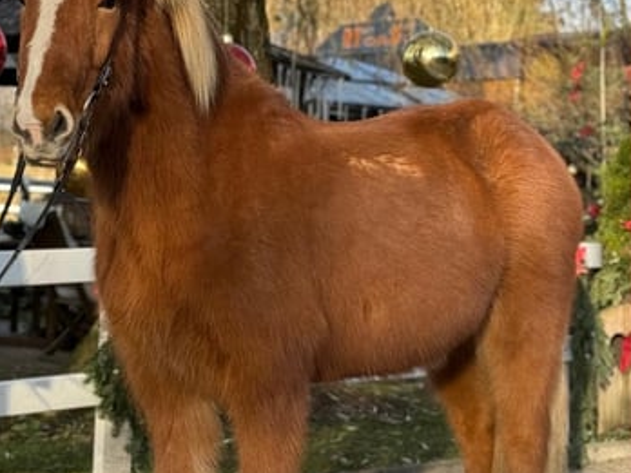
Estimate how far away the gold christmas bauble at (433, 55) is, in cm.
546.9
